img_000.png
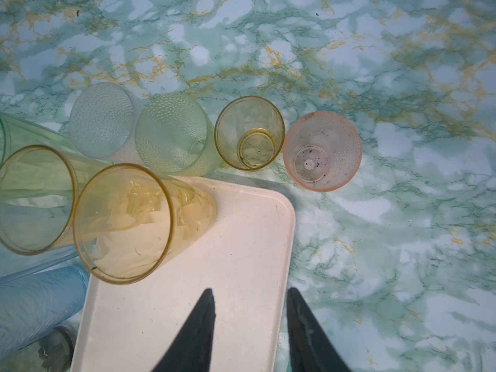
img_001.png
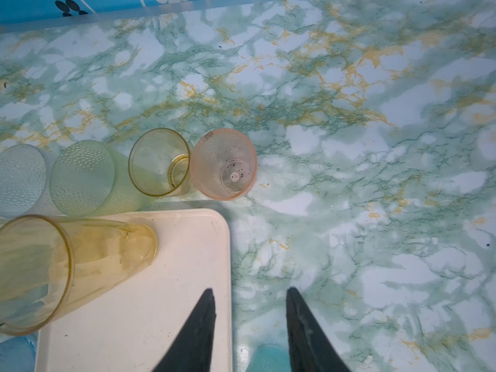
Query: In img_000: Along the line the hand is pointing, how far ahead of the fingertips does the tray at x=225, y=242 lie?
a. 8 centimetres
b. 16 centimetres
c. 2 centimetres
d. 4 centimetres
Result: b
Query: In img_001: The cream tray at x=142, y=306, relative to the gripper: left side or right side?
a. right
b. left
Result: b
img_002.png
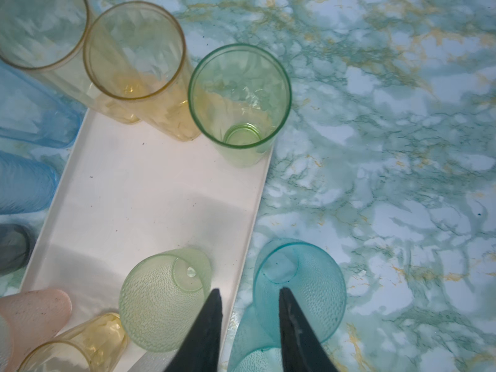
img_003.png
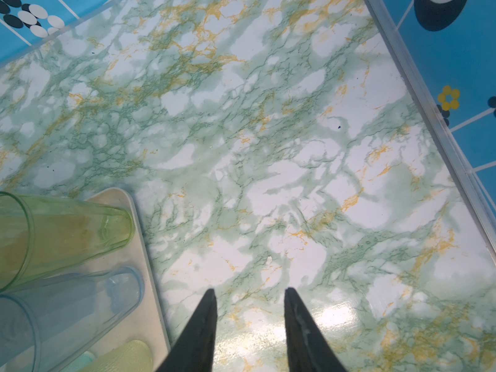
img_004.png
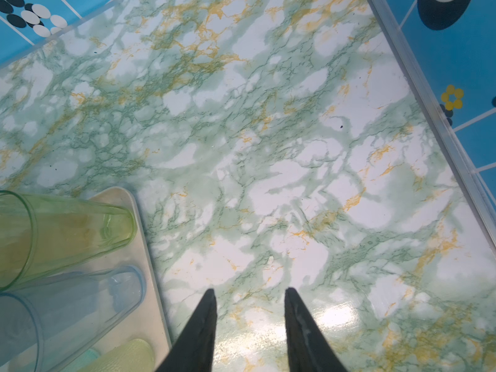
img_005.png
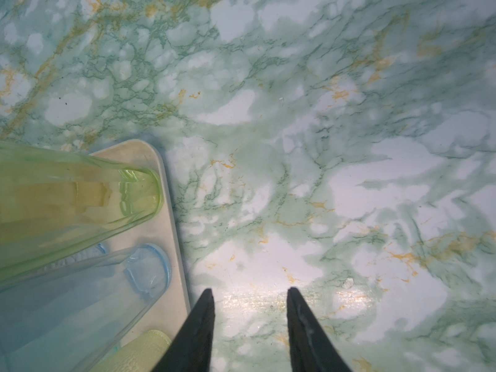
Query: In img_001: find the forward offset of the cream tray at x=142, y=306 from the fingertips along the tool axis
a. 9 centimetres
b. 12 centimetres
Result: b
